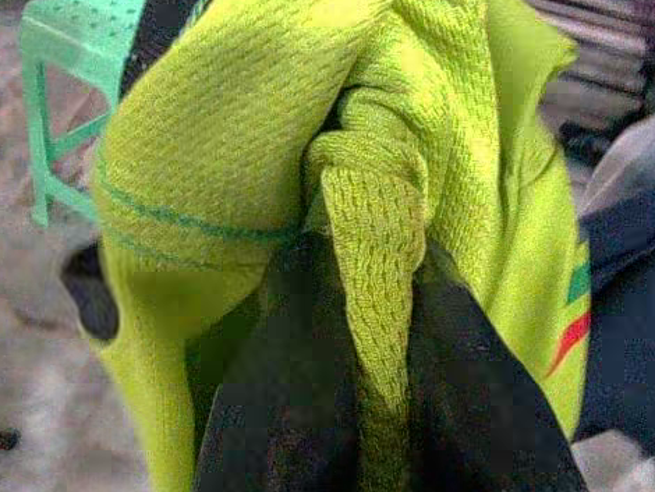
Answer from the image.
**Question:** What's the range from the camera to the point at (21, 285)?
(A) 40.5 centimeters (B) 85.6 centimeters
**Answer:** B

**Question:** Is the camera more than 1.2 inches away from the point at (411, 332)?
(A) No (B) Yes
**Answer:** B

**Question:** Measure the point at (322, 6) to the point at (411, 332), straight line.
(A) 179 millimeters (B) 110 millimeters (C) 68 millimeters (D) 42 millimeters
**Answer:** D

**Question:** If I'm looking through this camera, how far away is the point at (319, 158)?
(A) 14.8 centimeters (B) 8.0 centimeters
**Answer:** B

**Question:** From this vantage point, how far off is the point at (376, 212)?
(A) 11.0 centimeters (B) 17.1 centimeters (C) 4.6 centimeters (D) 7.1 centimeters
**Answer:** D

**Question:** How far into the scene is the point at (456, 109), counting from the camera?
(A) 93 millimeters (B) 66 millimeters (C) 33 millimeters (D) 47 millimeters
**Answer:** A

